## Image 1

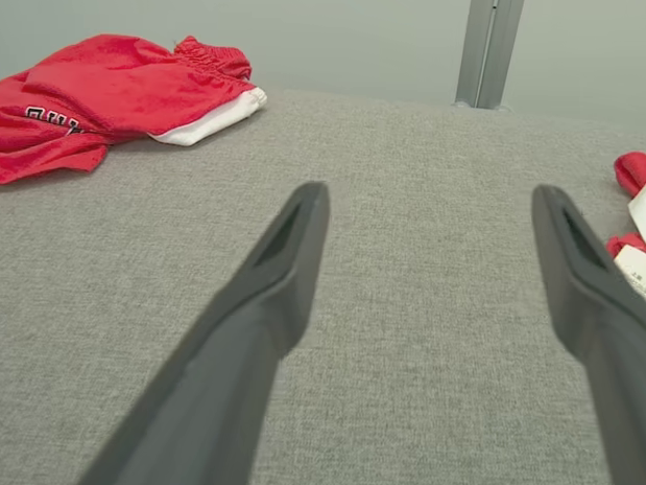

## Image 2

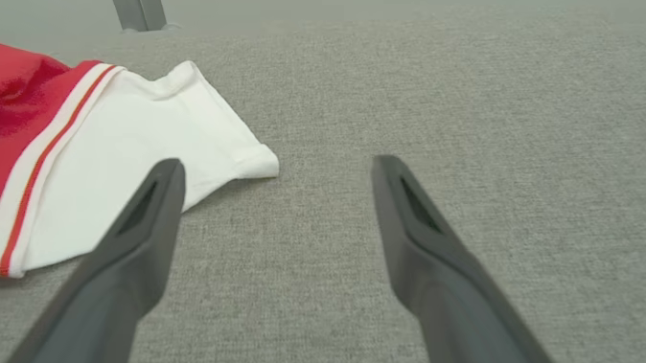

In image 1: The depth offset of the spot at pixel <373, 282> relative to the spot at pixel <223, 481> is 19.3 centimetres.
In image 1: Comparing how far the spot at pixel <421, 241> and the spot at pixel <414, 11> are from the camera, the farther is the spot at pixel <414, 11>.
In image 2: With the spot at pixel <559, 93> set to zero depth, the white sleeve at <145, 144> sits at -3.8 centimetres.
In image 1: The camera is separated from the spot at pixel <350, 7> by 69.1 centimetres.
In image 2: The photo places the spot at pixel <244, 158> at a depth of 22.6 centimetres.
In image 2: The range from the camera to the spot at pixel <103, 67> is 27.3 centimetres.
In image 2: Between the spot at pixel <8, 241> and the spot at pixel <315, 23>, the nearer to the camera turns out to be the spot at pixel <8, 241>.
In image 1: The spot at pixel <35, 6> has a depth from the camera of 77.0 centimetres.
